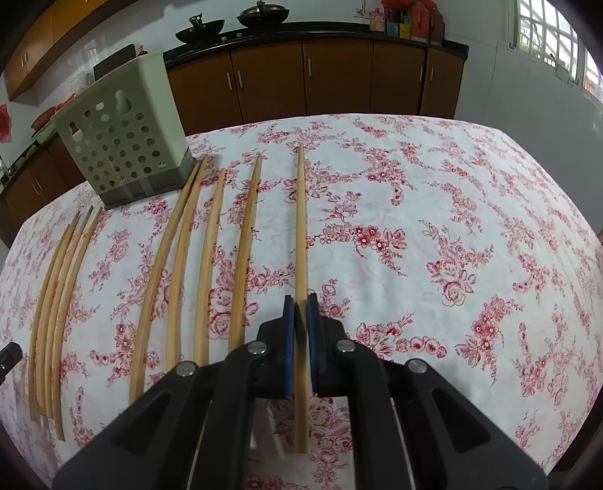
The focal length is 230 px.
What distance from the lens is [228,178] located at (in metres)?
0.213

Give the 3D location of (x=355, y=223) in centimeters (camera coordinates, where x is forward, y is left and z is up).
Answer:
(16.7, -4.1, 1.7)

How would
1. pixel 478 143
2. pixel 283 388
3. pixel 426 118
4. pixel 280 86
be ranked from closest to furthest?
1. pixel 283 388
2. pixel 478 143
3. pixel 426 118
4. pixel 280 86

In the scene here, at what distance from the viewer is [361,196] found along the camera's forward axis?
7.31 inches

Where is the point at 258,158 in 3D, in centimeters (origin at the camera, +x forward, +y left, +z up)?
(22.5, 4.3, 9.1)

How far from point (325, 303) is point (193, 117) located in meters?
1.372

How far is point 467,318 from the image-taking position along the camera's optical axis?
0.114m

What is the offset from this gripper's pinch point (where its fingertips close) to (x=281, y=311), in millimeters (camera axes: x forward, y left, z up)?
(-1, 12, -1)

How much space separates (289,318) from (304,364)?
0.034m

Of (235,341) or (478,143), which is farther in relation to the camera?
(478,143)

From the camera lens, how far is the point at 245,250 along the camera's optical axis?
0.155 m

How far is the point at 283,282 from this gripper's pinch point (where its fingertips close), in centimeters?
2.2

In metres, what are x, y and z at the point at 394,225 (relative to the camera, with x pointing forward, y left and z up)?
(0.164, -0.070, 0.015)

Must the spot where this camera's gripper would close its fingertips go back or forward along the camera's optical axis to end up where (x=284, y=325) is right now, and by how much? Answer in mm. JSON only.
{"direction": "back", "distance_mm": 40}

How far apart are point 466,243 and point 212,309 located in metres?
0.190

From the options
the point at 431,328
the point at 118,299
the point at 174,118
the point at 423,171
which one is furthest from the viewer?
the point at 423,171

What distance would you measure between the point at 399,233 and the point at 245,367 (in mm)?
139

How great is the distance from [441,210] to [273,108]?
1272 millimetres

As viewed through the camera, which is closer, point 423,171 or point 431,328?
point 431,328

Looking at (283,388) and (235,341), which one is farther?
(235,341)

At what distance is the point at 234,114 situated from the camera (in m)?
1.130

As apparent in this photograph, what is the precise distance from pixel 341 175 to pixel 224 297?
14.7 cm

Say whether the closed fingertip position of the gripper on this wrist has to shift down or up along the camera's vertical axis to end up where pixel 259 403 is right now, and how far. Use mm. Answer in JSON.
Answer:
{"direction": "down", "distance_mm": 44}

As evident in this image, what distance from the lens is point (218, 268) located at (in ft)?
0.490

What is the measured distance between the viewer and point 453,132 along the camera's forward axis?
0.283 metres

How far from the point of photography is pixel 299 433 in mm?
86

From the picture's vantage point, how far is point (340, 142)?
247 mm
